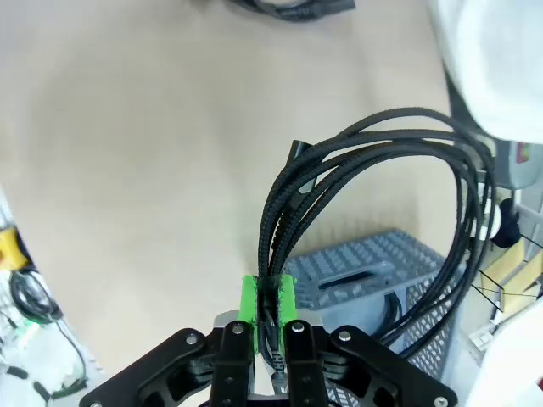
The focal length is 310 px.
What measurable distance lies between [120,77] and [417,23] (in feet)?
1.15

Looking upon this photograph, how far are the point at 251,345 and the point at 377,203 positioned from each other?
0.31 meters

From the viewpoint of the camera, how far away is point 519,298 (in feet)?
3.96

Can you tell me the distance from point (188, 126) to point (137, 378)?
0.900 feet

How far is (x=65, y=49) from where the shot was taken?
0.837ft

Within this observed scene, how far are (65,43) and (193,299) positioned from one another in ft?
1.17

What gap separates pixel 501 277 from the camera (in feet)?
4.36

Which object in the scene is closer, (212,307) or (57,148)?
(57,148)

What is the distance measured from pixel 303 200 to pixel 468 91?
0.32m

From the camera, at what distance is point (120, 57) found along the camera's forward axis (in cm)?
27.1

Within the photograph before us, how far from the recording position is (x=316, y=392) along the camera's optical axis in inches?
2.90

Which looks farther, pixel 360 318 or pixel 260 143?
pixel 360 318

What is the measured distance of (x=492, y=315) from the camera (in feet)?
5.74

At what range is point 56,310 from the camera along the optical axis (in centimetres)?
48.6

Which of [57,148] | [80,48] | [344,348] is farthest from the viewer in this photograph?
[57,148]

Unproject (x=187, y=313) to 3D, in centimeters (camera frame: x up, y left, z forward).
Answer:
(-13.8, 11.3, 38.7)

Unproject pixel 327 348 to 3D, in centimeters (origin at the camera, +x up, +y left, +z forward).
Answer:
(-4.8, -1.9, 9.7)

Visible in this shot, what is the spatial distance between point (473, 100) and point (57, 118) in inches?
19.63

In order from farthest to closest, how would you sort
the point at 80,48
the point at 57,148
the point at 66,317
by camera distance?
the point at 66,317
the point at 57,148
the point at 80,48

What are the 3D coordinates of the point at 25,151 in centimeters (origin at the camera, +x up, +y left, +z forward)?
(7.4, 30.5, 28.6)

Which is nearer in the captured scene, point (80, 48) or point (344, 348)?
point (344, 348)

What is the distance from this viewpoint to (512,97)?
0.26 meters

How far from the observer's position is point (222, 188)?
0.34m
